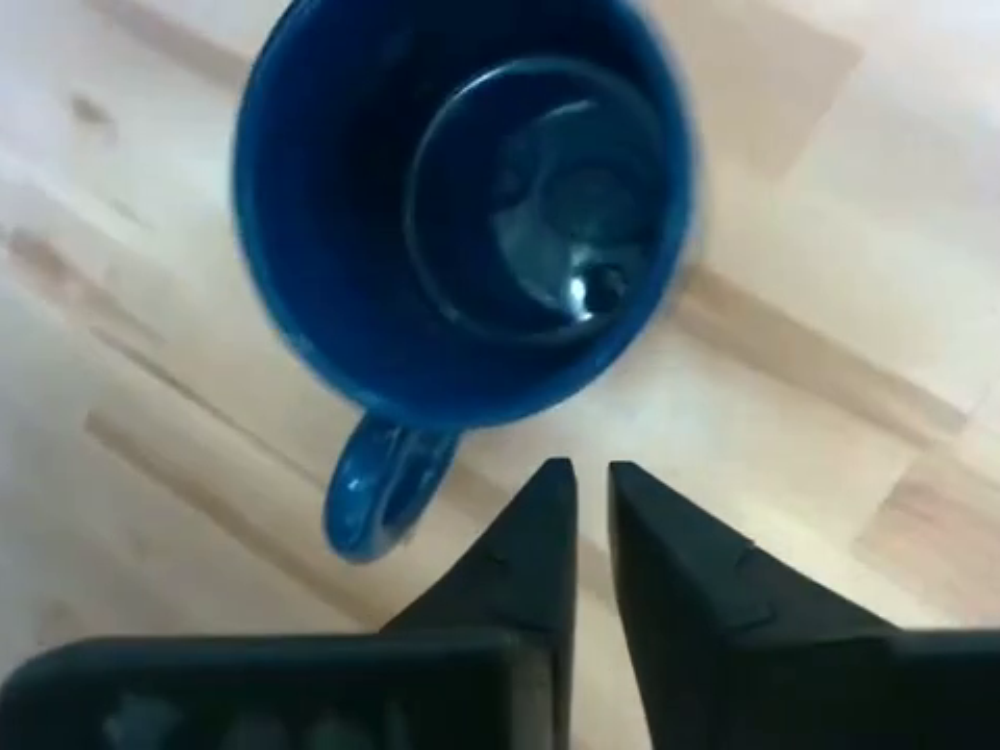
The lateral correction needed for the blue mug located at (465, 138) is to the left.
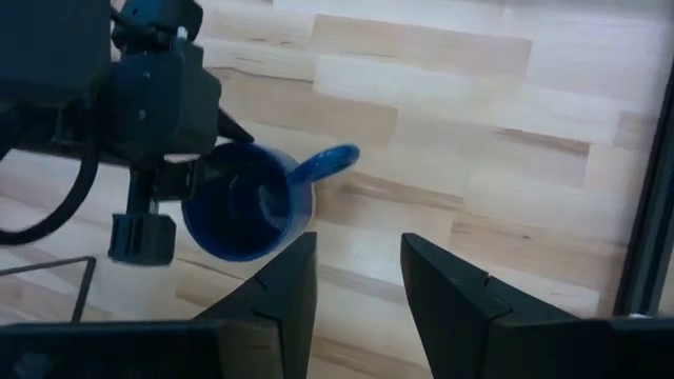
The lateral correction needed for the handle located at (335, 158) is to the left.
